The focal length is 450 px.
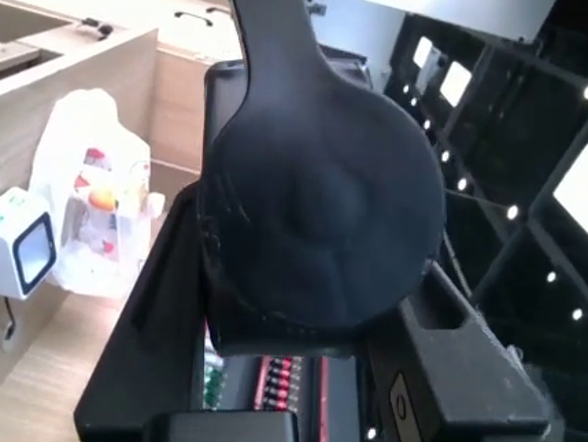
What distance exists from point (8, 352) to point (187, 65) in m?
0.72

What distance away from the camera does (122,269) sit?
2.623ft

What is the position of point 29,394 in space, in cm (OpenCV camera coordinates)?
(-43.0, 28.3, 67.7)

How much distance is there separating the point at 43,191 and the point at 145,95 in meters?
0.51

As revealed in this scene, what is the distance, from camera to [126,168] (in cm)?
73.5

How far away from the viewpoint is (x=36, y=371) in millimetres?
712

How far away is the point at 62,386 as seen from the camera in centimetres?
71.0

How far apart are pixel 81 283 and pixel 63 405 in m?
0.20

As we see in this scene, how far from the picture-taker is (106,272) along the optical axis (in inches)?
31.40

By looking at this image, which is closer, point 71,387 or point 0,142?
point 0,142

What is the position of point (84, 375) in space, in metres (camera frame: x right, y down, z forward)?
(-0.365, 0.270, 0.739)

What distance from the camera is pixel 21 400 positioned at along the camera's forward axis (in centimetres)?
66.6

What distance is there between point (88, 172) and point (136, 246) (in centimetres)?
17.8

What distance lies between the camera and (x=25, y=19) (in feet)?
3.06

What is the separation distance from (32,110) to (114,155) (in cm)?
17.6

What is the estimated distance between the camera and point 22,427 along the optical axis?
0.63 metres

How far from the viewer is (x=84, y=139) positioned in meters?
0.59

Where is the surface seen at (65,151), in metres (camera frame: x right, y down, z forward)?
(-0.321, -0.097, 0.590)

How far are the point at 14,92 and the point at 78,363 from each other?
1.590ft
